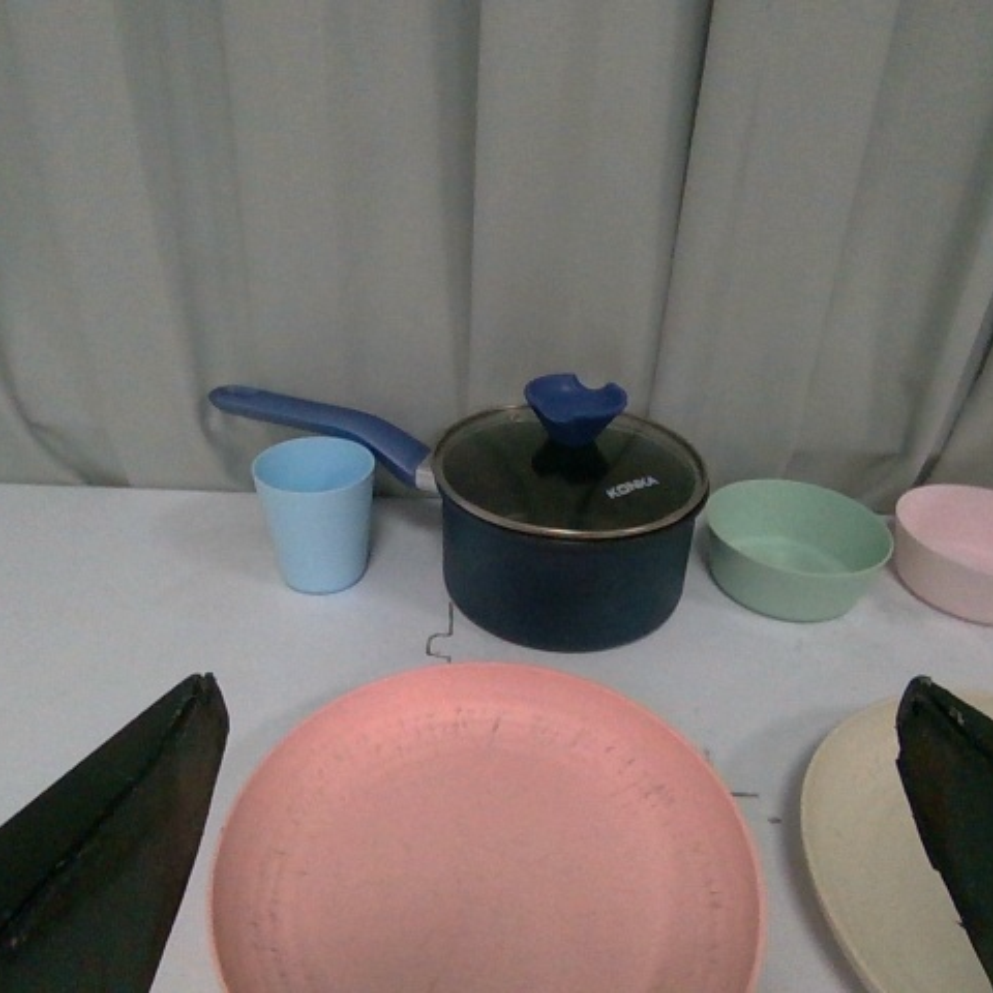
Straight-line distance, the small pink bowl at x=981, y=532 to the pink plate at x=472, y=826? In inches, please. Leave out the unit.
17.6

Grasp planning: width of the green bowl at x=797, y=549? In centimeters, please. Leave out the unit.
11.8

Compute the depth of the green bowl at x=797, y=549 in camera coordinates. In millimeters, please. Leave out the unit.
593

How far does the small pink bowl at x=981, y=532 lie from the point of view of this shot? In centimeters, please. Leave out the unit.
59.6

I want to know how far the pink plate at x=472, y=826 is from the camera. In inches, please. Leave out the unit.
15.2

